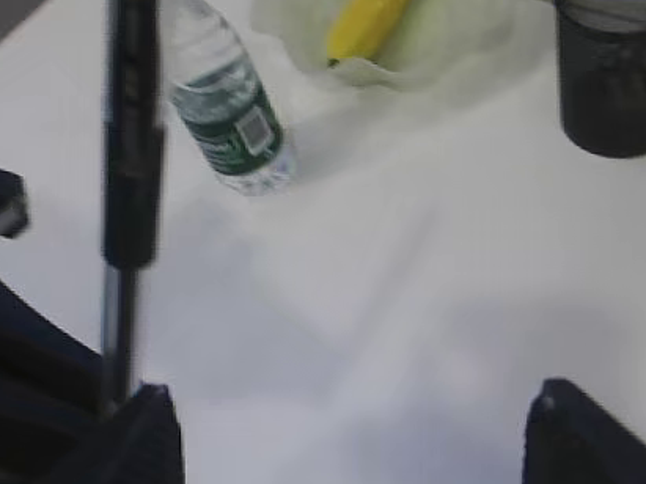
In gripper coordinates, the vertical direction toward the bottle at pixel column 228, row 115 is down.
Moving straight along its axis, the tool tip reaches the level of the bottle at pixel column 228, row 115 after 396 mm.
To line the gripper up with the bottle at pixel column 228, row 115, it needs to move 70 mm left.
